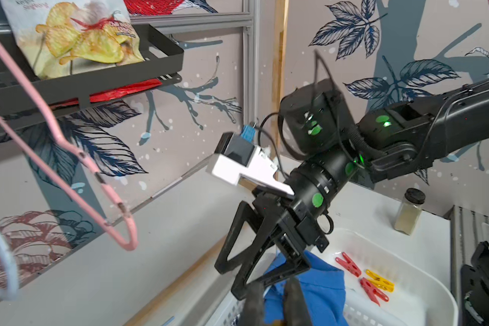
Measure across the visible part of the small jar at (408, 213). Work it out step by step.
Real size ≈ 10.8 cm
Edge pixels: (402, 231), (417, 189)
Apparent size = √((417 - 402)² + (231 - 189)²) = 45 px
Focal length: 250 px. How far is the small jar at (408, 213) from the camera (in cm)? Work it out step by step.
Distance from the camera = focal length · real size / apparent size = 250 · 10.8 / 45 = 60.0 cm
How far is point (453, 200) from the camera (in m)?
0.739
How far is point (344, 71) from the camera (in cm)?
76.3
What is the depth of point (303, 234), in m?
0.254
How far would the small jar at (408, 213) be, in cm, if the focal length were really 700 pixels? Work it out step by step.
Distance from the camera = focal length · real size / apparent size = 700 · 10.8 / 45 = 168.0 cm
